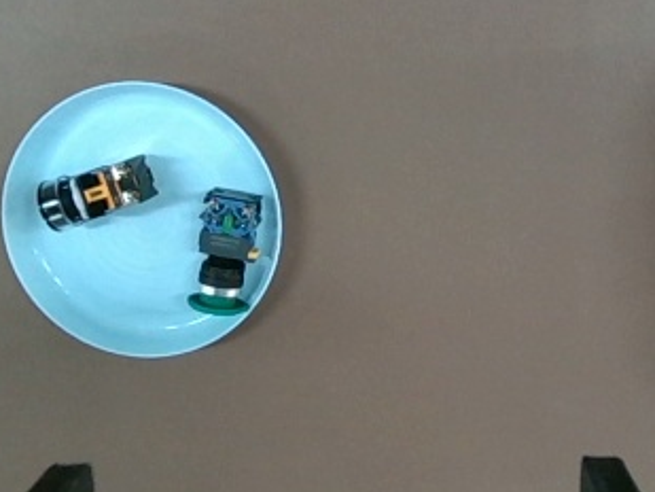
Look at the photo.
How far back from the lens is the surface at <306, 211>? No need to be exact. Spell it out.
=> twenty-two inches
how much further back is the surface at <5, 488> compared to the surface at <573, 22>
No need to be exact. Spell it out.
=> five inches
the surface at <647, 274> further than 8.9 inches from cam
True or false?
=> true
Is the gap between the camera and the surface at <378, 107> smaller than 40 inches? True or false?
=> true
